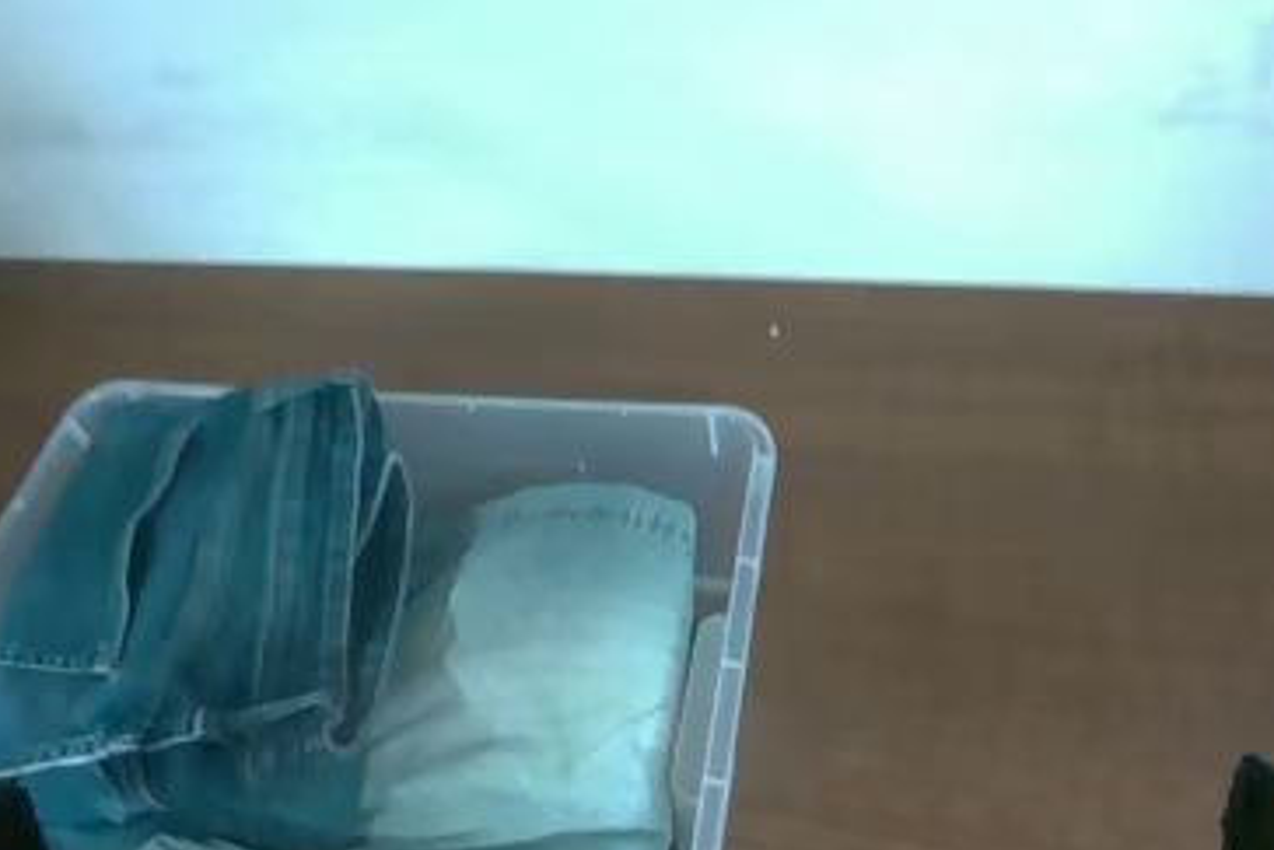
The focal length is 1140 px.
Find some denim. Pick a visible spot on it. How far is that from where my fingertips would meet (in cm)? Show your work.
Where the fingertips would meet: at (585, 842), depth ≈ 9.5 cm
Denim: at (166, 697), depth ≈ 49.7 cm
Forward = object depth - fingertip depth = 49.7 - 9.5 = 40.2 cm
Right of the fingertips ≈ -18.5 cm
Down from the fingertips ≈ 8.5 cm
Distance = sqrt(forward^2 + right^2 + down^2) = sqrt(40.2^2 + (-18.5)^2 + 8.5^2) = 45.1 cm
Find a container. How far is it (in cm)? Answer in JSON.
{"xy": [484, 445], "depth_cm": 60.9}
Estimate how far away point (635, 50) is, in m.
0.694
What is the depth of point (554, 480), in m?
0.607
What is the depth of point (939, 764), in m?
0.557
